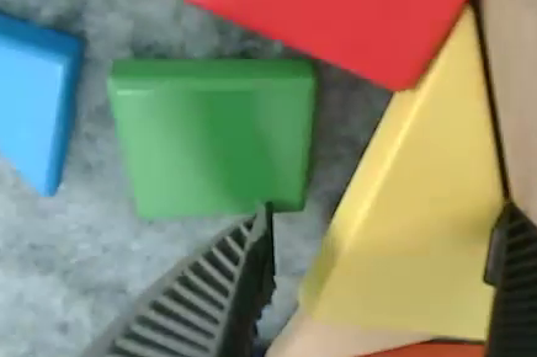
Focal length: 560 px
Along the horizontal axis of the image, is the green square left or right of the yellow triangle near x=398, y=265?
Left.

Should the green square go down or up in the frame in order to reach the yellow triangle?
Down.

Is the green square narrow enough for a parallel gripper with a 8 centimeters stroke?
Yes.

